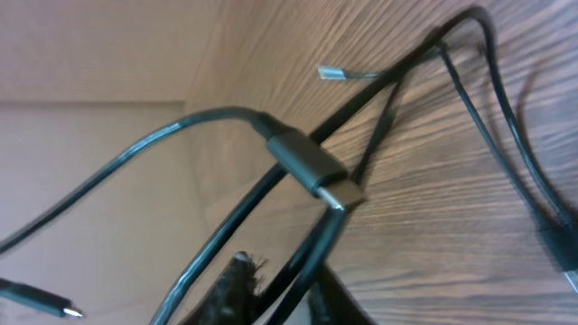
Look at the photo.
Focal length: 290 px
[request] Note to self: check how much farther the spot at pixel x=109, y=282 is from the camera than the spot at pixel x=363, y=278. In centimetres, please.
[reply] 49.9 cm
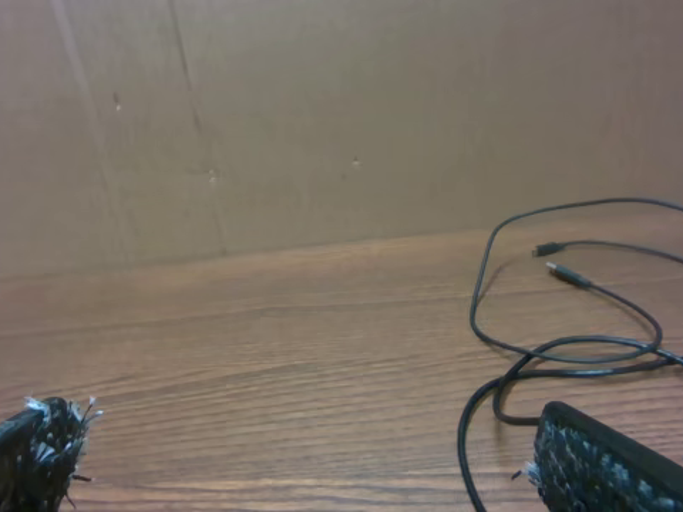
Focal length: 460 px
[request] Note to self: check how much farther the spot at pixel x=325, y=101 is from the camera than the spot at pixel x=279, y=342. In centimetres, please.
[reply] 11.8 cm
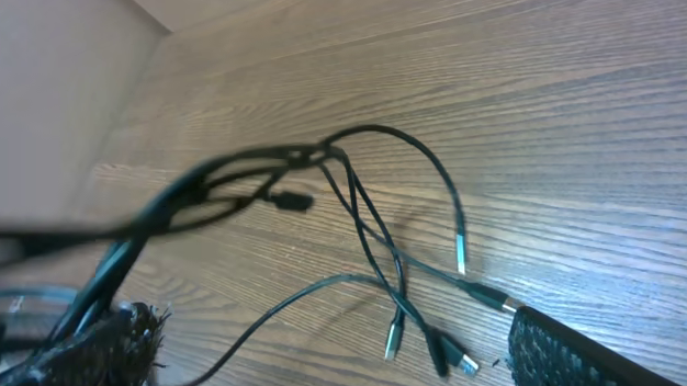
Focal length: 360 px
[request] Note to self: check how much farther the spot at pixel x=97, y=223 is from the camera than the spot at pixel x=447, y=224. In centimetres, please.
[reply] 38.9 cm
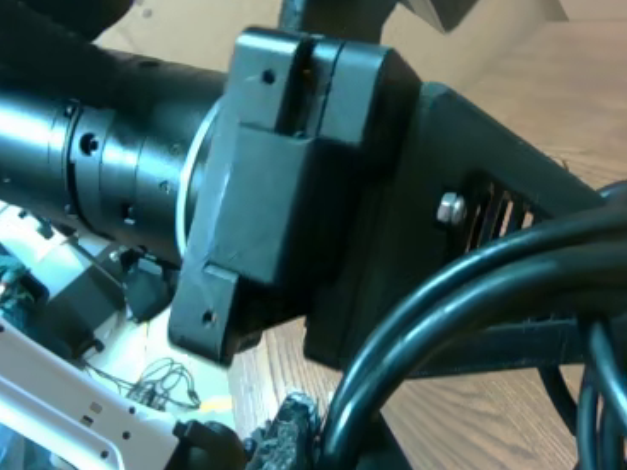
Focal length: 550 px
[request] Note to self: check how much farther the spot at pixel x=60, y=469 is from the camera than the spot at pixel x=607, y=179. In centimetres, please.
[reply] 123.7 cm
